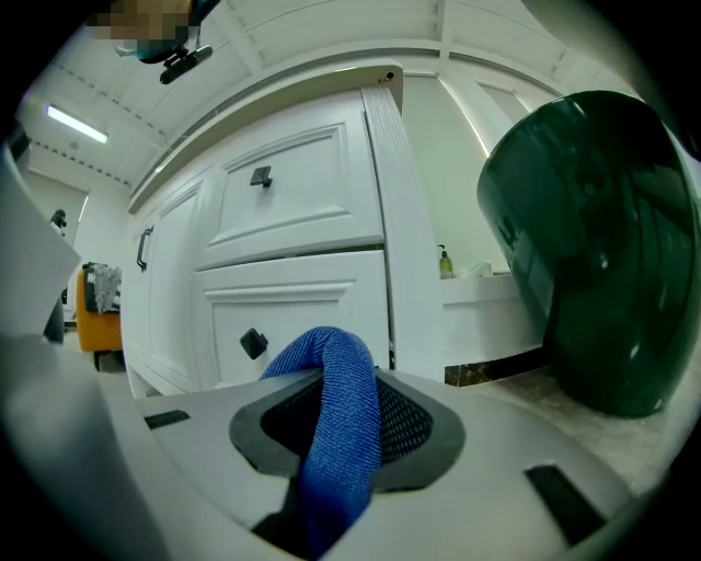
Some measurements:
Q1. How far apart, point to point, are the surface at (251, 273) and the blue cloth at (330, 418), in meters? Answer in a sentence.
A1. The estimated distance from the blue cloth at (330, 418) to the surface at (251, 273) is 0.174 m.

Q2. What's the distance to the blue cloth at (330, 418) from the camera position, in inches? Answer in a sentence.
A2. The blue cloth at (330, 418) sits 2.8 in from the camera.

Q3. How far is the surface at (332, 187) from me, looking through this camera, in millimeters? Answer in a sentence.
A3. The distance from the camera to the surface at (332, 187) is 176 mm.

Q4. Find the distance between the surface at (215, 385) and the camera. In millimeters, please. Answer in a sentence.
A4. From the viewpoint of this photo, the surface at (215, 385) is 182 mm away.

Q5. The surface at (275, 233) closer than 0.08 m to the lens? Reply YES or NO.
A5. NO

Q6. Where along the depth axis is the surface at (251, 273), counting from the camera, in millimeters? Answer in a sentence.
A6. The surface at (251, 273) lies at roughly 181 mm from the camera.

